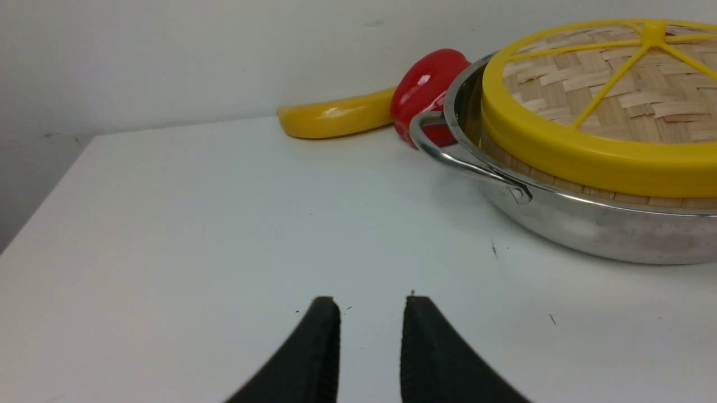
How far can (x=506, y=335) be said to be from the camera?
29.9 cm

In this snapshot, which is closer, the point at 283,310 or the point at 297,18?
the point at 283,310

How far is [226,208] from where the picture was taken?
434 mm

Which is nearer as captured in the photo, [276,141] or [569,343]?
[569,343]

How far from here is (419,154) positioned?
0.474 meters

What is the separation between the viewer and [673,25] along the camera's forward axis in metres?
0.366

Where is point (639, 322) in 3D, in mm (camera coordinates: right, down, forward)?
(163, 67, 297)

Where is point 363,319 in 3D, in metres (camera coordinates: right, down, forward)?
(0.002, 0.071, 0.320)

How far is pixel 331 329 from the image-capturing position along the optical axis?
0.322ft

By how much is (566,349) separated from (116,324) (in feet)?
0.925

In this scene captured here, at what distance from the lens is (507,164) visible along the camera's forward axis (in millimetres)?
349

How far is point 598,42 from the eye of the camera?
14.43 inches

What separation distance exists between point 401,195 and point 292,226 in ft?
0.309

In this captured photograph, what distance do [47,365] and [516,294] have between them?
29.7 cm

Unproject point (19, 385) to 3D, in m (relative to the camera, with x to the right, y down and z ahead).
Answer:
(-0.204, 0.107, 0.303)

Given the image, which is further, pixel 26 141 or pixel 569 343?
pixel 26 141

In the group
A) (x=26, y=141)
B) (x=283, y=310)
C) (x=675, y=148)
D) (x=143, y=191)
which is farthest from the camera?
(x=26, y=141)

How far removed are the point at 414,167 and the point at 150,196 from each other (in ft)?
0.792

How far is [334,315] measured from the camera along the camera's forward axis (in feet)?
0.342

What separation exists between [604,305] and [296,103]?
15.08 inches

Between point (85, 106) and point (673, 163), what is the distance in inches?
22.14

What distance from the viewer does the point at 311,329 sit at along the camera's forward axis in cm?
9.7

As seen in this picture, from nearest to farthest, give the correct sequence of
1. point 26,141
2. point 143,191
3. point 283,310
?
point 283,310 < point 143,191 < point 26,141
